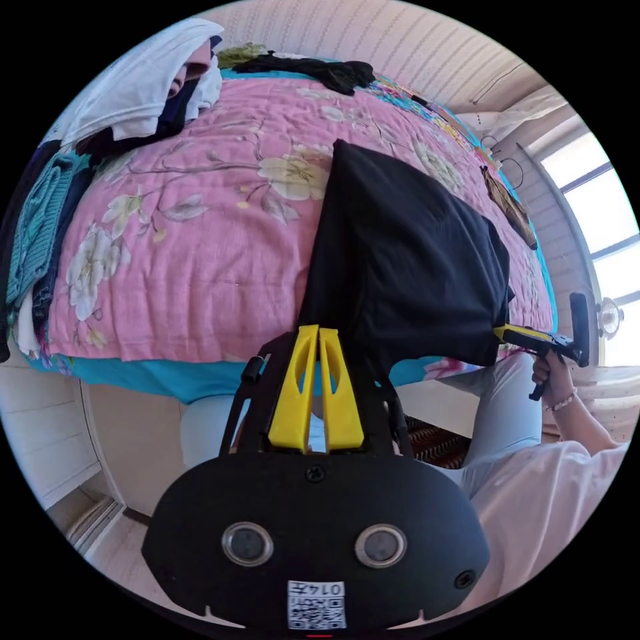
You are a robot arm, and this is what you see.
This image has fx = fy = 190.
Please verify whether the lens is less than 0.36 m from the point at (333,298). Reply YES or NO.
=> YES.
Find the depth of the point at (231,236).
=> 0.167 m.
Check whether the distance from the camera to the point at (233,278) is below 0.2 m. Reply YES or NO.
=> YES.
Camera distance of the point at (365,492)?
=> 0.040 m.
Would you say the point at (227,379) lies more than 0.14 m from where the camera is? Reply YES or NO.
=> YES.
Can you tell how far the point at (289,417) is from the camera?
=> 0.067 m.
